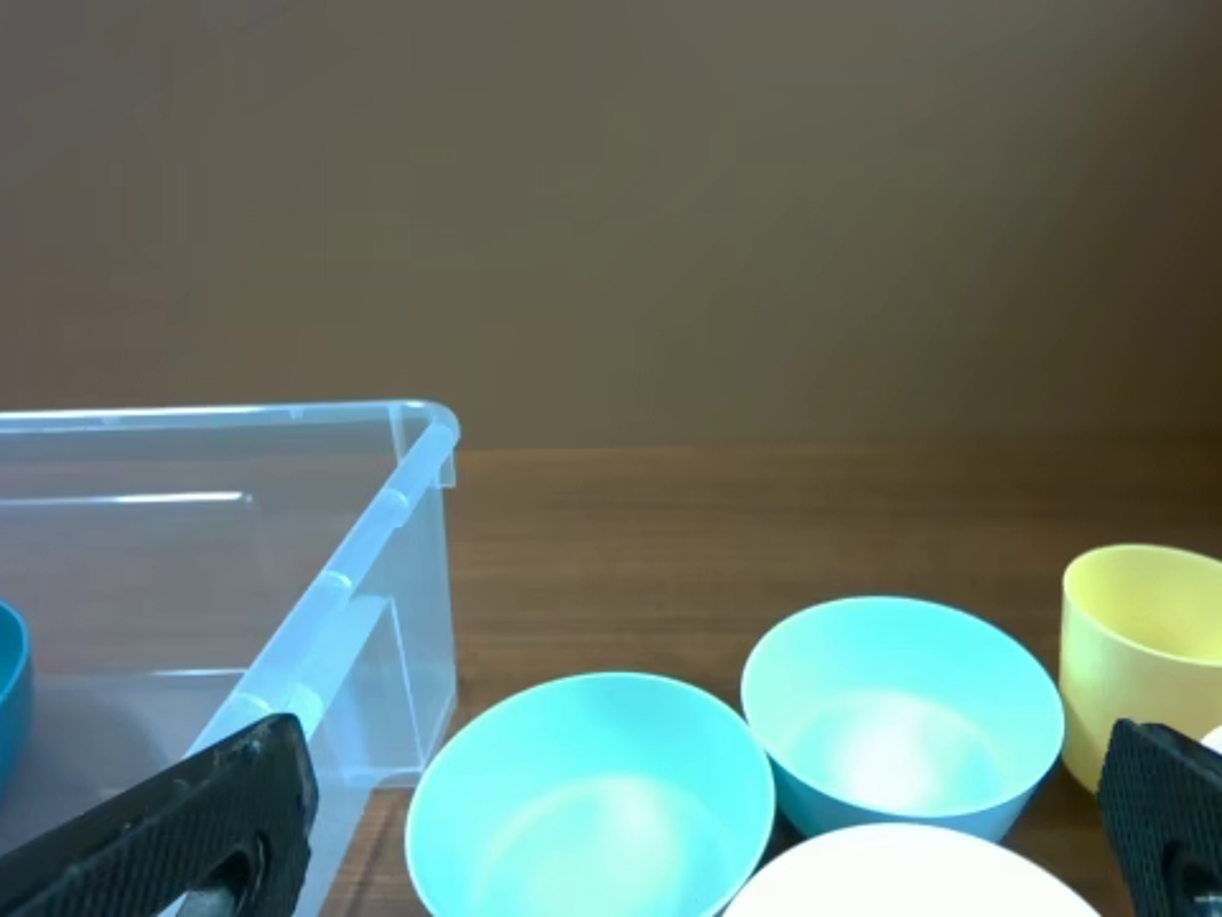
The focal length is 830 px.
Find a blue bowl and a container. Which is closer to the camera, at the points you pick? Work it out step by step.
Blue bowl: pixel (591, 811), depth ≈ 31.7 cm
Container: pixel (207, 543), depth ≈ 36.1 cm
Compare the depths: 31.7 < 36.1
Closer to the camera: blue bowl
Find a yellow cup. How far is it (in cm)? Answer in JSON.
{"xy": [1179, 627], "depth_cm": 33.8}
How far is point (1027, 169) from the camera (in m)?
0.568
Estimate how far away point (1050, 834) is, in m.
0.310
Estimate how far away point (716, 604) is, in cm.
44.7
